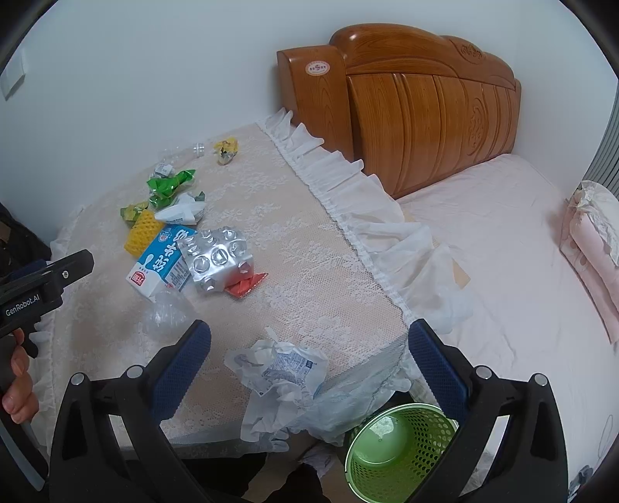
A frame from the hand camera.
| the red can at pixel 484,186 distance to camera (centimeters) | not found |
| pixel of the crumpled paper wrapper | 277,372 |
